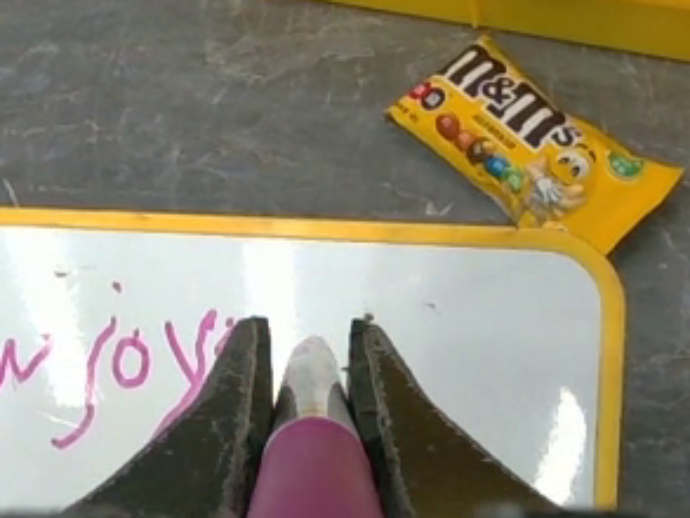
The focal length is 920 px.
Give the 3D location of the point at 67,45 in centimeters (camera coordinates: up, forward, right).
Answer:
(12.8, 54.6, -16.7)

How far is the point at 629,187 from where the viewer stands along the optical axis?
0.39 metres

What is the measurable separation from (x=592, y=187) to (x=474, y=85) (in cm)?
7.6

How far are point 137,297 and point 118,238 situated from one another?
1.9 cm

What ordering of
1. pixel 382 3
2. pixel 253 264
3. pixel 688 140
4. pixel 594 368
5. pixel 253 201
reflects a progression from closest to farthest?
pixel 594 368, pixel 253 264, pixel 688 140, pixel 253 201, pixel 382 3

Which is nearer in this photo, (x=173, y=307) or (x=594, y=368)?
(x=594, y=368)

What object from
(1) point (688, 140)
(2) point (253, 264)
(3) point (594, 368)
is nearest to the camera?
(3) point (594, 368)

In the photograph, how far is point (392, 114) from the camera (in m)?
0.44

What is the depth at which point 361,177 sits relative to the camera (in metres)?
0.45

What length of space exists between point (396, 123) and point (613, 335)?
0.23 meters

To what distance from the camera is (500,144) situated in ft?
1.34

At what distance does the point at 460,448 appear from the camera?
10.1 cm

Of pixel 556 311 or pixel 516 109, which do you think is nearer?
pixel 556 311

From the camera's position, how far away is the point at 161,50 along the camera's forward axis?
52.4 cm

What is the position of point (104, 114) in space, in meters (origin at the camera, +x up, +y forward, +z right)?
(0.081, 0.510, -0.134)

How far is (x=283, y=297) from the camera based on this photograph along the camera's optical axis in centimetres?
26.4

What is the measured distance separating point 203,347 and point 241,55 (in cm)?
27.1

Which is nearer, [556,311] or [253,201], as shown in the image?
[556,311]

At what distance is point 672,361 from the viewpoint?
36.5 centimetres

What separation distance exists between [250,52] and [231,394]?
411mm

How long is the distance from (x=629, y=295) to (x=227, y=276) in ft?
0.62

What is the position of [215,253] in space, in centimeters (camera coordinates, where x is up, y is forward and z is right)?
(0.2, 26.7, -3.8)

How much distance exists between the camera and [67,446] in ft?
0.96
